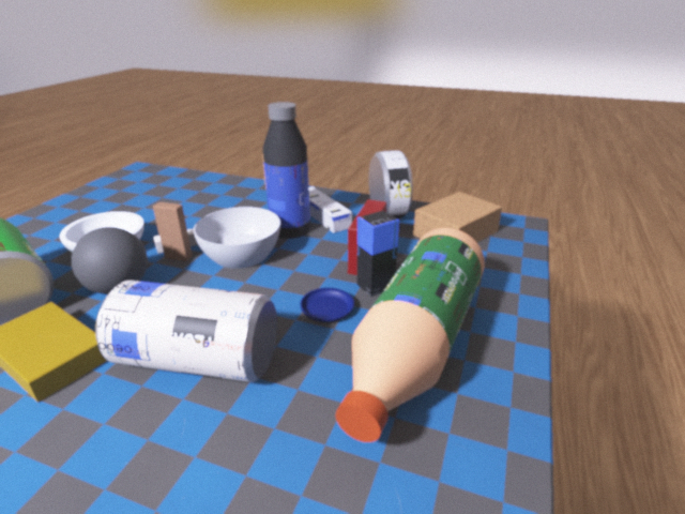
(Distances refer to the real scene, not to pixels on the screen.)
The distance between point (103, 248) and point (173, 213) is 85mm.
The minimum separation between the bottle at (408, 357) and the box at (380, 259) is 12mm.
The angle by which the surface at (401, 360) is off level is 40 degrees.
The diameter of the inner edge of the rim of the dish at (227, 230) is 91mm.
